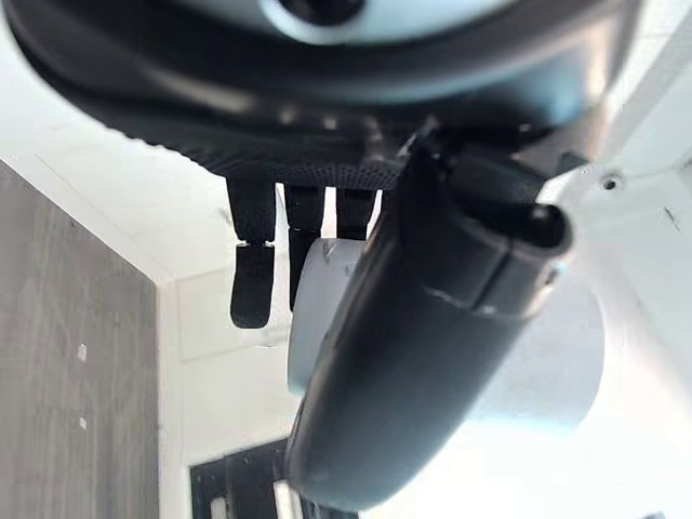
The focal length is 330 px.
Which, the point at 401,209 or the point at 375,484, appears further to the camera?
the point at 375,484

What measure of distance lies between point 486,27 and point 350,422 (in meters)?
0.076

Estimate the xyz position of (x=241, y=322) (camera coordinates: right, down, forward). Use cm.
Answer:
(-5.6, 2.4, 15.3)

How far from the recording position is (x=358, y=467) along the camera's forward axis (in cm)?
8.3

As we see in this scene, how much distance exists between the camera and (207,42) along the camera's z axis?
0.042 metres

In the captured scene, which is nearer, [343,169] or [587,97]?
[587,97]

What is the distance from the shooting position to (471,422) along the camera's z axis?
0.114 metres

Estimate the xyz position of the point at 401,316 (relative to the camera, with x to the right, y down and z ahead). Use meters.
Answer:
(0.008, 0.009, 0.063)

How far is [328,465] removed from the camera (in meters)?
0.086

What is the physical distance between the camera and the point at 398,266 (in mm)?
61

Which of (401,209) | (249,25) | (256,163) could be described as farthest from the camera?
(256,163)

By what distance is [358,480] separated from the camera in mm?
85

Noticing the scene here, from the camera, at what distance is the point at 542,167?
5.6 cm

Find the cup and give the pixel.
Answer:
(323, 315)

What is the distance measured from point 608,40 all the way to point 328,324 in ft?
0.310

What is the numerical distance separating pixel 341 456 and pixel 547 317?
0.073m

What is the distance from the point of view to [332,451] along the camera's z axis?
0.271 ft

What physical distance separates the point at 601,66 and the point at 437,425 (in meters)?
0.071
